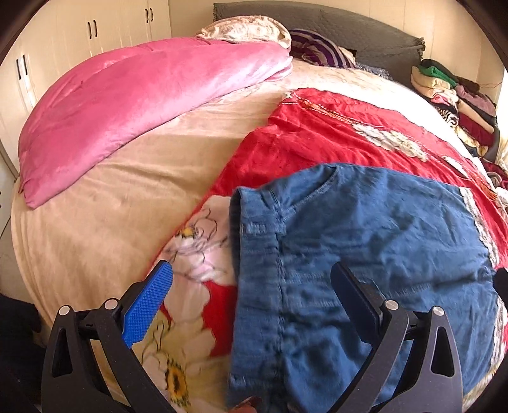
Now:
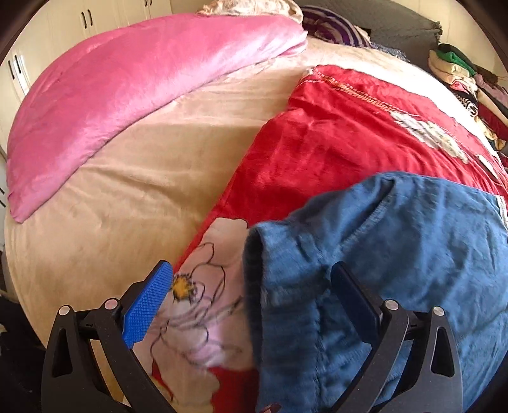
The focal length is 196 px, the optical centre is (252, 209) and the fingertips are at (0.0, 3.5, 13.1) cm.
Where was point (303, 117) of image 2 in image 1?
[275, 130]
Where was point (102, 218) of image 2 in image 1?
[122, 199]
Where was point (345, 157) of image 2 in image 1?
[301, 155]
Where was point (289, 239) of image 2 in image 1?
[256, 193]
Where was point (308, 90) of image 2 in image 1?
[283, 111]
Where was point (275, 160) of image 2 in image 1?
[252, 157]
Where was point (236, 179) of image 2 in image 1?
[226, 170]
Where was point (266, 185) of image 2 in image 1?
[246, 173]
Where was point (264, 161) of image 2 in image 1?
[245, 158]
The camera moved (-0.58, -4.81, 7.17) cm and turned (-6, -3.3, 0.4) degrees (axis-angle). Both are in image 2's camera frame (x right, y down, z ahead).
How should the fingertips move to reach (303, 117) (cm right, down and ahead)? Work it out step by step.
In image 1: (275, 130)
Lens distortion: too large to triangulate
Estimated depth ~ 18.5 cm
Right of the camera ~ 5.4 cm
Down from the camera ~ -9.7 cm
From the fingertips = (right, down, depth) - fingertips = (5.4, -9.7, 18.5) - (0.0, 3.5, 13.1) = (5.4, -13.2, 5.4) cm
Between the fingers? no
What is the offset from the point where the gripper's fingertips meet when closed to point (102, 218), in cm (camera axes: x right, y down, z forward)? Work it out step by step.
In image 1: (122, 199)
Lens distortion: too large to triangulate
Estimated depth ~ 17.2 cm
Right of the camera ~ -16.7 cm
Down from the camera ~ 1.0 cm
From the fingertips = (right, down, depth) - fingertips = (-16.7, 1.0, 17.2) - (0.0, 3.5, 13.1) = (-16.7, -2.5, 4.1) cm
Between the fingers? no
